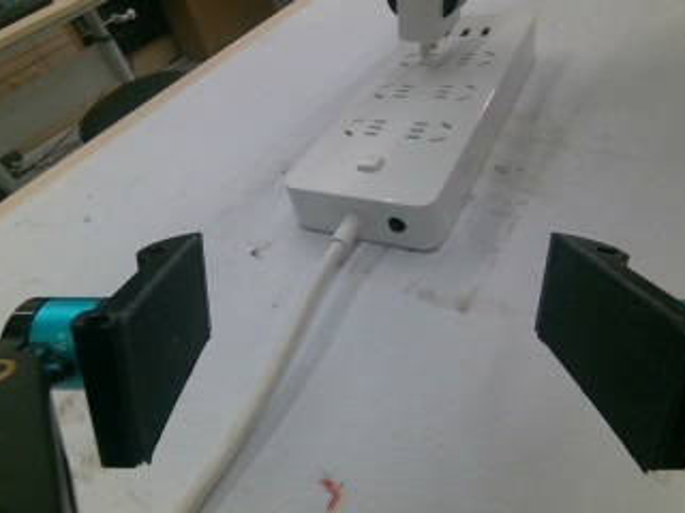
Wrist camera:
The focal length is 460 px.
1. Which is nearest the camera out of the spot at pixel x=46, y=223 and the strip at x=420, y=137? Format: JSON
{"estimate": "strip at x=420, y=137"}
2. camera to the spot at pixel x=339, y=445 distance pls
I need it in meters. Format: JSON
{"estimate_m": 0.166}
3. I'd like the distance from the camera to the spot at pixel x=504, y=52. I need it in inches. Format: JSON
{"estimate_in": 11.7}
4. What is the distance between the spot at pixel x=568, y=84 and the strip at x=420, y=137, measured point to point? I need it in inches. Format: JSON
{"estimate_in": 5.3}
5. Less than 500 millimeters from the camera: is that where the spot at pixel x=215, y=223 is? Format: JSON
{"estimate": true}
